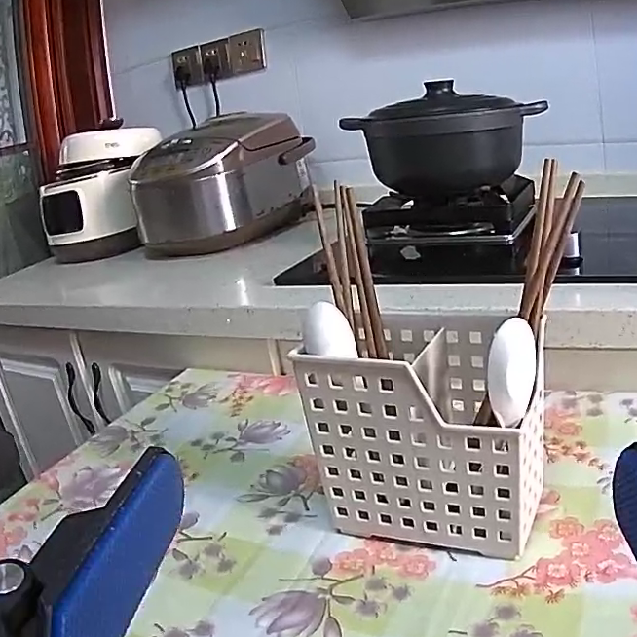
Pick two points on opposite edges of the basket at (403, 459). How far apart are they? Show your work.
Real size ≈ 15.7 cm
Opposite edges: (416, 318), (416, 543)
Apparent size = 543 − 318 = 225 px
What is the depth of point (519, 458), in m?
0.335
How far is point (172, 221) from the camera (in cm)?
92.9
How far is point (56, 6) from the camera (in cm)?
124.3
